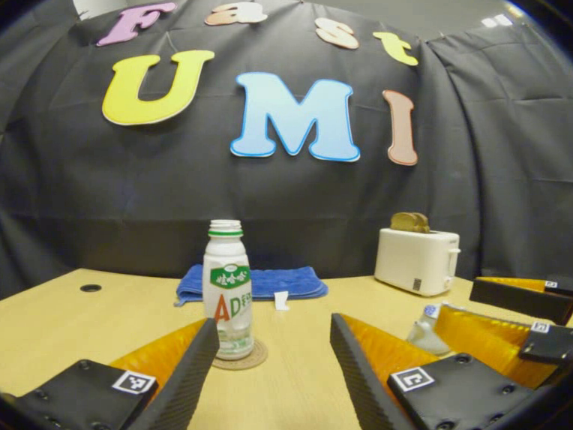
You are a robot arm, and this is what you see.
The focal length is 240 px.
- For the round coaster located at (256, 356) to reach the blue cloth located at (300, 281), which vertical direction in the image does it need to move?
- Up
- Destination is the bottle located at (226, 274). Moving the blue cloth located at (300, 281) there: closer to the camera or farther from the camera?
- Closer
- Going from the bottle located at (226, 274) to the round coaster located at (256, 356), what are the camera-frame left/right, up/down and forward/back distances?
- Right: 2.8 centimeters, then down: 15.5 centimeters, then forward: 3.9 centimeters
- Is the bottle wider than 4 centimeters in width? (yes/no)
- Yes
